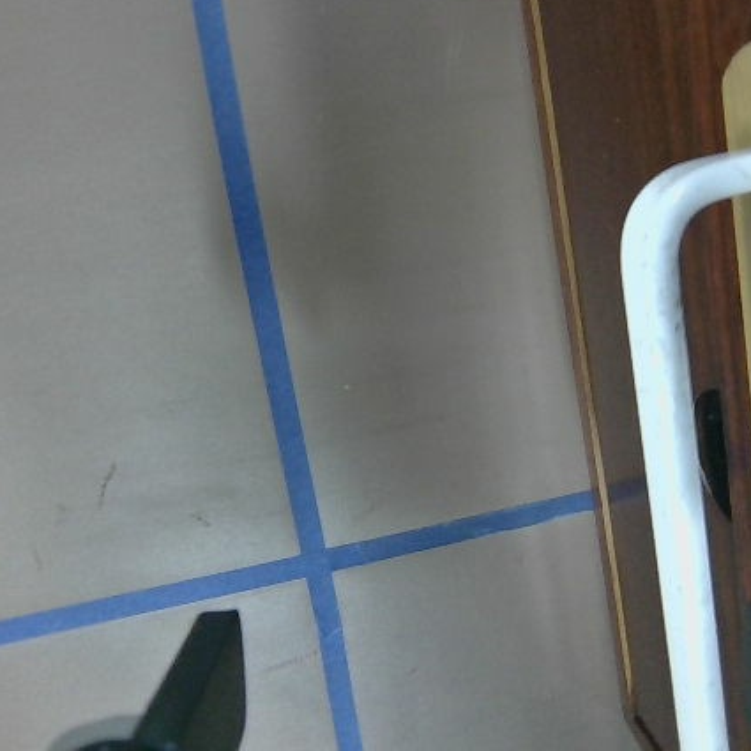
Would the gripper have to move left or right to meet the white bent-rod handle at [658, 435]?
right
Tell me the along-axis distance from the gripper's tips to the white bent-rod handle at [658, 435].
around 0.6 in
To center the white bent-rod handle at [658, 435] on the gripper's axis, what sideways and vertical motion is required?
right 1.4 in, up 1.3 in
